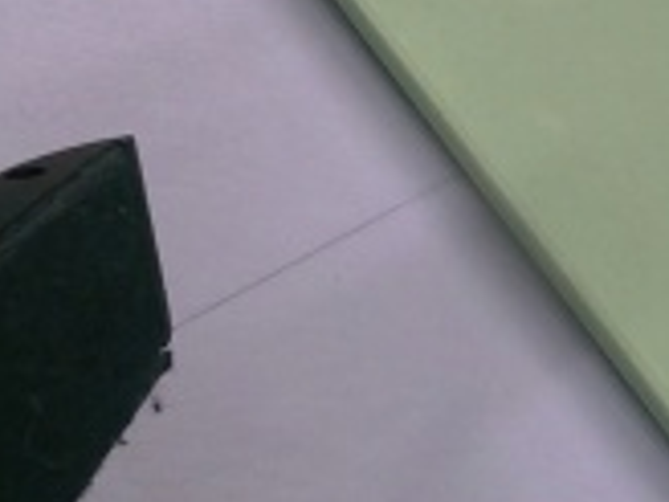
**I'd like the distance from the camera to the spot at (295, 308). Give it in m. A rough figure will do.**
It's 0.19 metres away.

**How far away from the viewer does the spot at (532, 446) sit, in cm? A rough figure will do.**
That's 18 centimetres.

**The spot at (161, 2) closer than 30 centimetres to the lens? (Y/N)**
Y

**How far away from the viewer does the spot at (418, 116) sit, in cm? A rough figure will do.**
The depth is 21 centimetres.

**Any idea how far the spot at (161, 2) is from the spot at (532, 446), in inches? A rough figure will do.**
My estimate is 5 inches.

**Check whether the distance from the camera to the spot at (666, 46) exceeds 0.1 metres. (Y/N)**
Y

